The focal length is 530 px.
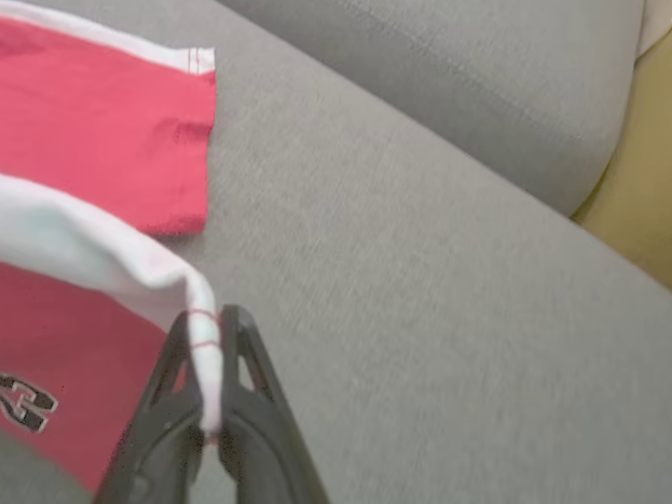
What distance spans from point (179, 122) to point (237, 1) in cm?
31.7

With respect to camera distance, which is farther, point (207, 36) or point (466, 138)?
point (466, 138)

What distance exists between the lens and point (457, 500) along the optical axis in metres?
0.27

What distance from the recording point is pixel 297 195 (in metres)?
0.32

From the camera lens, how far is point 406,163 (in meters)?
0.39

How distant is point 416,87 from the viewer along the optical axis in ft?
1.84

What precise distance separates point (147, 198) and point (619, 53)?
649 millimetres

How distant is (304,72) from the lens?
40.5 cm

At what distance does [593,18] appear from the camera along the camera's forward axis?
2.349ft

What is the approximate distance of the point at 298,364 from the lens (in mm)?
263

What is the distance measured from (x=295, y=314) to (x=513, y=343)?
13.9 cm

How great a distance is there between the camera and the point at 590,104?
24.38 inches

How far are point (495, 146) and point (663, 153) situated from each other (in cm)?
15.3

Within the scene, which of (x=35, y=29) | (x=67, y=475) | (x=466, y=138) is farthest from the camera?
(x=466, y=138)

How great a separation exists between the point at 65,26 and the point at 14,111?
7.3 cm

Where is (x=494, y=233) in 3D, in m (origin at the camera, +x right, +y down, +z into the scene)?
(0.103, -0.012, 0.392)

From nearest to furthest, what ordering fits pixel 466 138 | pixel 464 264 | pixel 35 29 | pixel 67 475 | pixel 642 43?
pixel 67 475, pixel 35 29, pixel 464 264, pixel 466 138, pixel 642 43

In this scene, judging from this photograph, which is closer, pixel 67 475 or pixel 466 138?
pixel 67 475

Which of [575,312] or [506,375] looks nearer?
[506,375]

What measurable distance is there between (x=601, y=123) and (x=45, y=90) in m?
0.55

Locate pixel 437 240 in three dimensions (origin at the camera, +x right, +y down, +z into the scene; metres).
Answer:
(0.061, -0.007, 0.360)

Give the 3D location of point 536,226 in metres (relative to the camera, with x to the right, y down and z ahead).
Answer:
(0.138, -0.017, 0.423)

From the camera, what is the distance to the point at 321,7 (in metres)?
0.55
